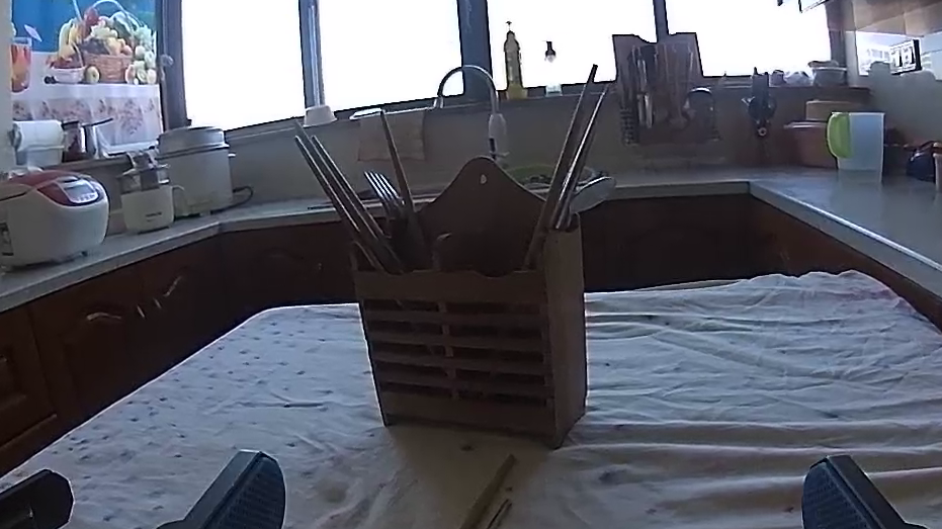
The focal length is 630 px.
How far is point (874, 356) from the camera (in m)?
0.467
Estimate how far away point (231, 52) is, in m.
2.212
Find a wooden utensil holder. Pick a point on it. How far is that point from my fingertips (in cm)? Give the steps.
Where the fingertips would meet: at (544, 447), depth ≈ 12.9 cm
Wooden utensil holder: at (473, 350), depth ≈ 40.1 cm
Forward = object depth - fingertip depth = 40.1 - 12.9 = 27.2 cm
Right of the fingertips ≈ -4.4 cm
Down from the fingertips ≈ 1.2 cm
Total distance = √(forward² + right² + down²) = √(27.2² + (-4.4)² + 1.2²) = 27.6 cm
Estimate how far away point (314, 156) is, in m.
0.410
